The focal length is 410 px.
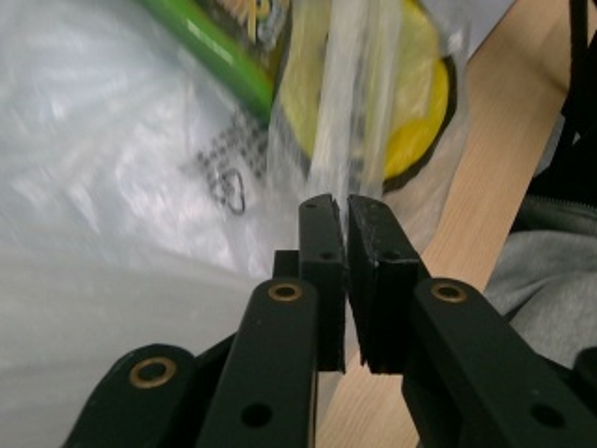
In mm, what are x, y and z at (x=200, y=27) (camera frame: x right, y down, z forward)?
(-35, -71, 145)

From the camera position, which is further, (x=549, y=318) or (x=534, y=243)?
(x=534, y=243)

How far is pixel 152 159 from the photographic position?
14.5 cm

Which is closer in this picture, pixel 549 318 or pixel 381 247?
pixel 381 247

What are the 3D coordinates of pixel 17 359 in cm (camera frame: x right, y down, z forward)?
(-8.4, 4.1, 12.1)

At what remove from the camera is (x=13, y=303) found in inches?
4.79

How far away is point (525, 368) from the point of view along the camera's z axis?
5.3 cm

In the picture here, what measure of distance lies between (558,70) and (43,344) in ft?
1.27

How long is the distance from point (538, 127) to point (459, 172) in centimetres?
9.7

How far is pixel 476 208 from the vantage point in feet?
0.81

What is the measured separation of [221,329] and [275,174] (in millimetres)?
60

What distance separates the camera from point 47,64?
5.46 inches

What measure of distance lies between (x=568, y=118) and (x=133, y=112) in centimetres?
37.3

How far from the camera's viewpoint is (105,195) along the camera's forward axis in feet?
0.44

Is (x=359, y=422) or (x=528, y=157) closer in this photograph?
(x=359, y=422)

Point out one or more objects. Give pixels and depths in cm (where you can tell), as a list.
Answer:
- film (340,206)
- wooden ledge (465,215): 24.2 cm

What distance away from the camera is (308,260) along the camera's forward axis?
8.1cm

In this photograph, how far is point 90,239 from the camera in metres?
0.13
